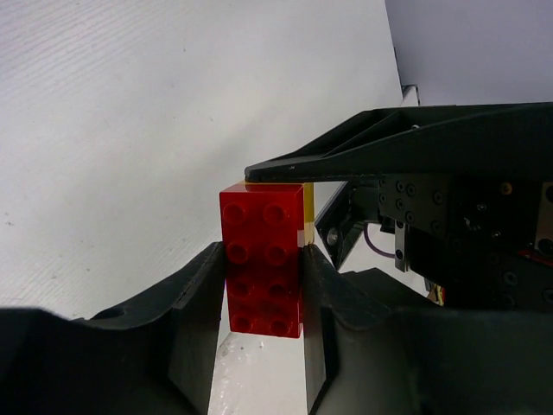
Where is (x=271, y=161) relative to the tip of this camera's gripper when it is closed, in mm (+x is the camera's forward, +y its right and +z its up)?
(16, 5, 42)

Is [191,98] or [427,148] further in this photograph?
[191,98]

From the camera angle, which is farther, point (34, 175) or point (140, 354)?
point (34, 175)

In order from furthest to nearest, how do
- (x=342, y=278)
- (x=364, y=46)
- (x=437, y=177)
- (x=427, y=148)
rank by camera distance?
(x=364, y=46) → (x=437, y=177) → (x=427, y=148) → (x=342, y=278)

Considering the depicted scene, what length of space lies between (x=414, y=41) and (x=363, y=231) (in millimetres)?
359

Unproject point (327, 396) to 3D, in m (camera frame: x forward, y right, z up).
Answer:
(0.076, 0.012, -0.041)

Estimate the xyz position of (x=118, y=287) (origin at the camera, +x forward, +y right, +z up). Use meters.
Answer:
(0.305, -0.140, -0.068)

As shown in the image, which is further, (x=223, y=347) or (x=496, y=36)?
(x=496, y=36)

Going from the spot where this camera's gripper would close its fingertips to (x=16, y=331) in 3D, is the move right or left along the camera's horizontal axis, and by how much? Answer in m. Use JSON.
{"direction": "left", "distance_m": 0.020}

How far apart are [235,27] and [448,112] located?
0.279 meters

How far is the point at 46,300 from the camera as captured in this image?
26.4 centimetres

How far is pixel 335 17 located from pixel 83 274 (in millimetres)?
443

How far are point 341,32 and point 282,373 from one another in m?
0.510

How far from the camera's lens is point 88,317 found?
0.949 ft

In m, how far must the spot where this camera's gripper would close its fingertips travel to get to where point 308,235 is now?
0.025

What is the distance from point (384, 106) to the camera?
1.979ft

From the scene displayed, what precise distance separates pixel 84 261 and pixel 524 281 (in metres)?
0.296

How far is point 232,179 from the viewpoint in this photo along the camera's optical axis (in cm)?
37.9

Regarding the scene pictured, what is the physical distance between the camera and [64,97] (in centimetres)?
24.9

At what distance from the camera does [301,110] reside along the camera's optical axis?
44.2 centimetres

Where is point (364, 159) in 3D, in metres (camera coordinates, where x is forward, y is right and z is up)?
(0.137, 0.037, 0.022)

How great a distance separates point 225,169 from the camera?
370 millimetres

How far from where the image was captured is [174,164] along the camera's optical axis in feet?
1.065

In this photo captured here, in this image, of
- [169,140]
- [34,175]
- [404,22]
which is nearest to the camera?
[34,175]

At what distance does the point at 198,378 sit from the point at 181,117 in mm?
273

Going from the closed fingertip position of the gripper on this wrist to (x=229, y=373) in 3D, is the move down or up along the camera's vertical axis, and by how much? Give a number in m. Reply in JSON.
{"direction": "down", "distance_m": 0.189}

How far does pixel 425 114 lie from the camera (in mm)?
150
